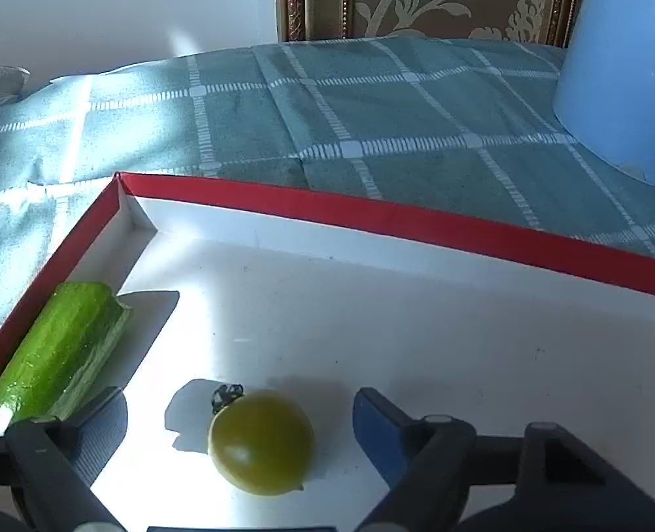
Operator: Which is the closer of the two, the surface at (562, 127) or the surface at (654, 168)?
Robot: the surface at (654, 168)
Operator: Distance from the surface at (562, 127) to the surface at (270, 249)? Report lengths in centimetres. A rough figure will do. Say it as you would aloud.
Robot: twenty-eight centimetres
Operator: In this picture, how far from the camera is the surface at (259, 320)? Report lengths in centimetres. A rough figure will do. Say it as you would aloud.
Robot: twenty-one centimetres
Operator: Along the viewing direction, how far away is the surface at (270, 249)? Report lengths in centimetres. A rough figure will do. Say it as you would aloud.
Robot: twenty-four centimetres
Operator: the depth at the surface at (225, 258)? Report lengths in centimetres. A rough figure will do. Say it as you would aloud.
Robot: twenty-three centimetres
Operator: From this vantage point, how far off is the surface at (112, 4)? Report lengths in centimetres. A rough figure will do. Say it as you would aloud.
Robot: forty-three centimetres
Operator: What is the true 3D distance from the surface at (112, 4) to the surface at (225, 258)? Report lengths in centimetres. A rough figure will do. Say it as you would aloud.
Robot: thirty-eight centimetres
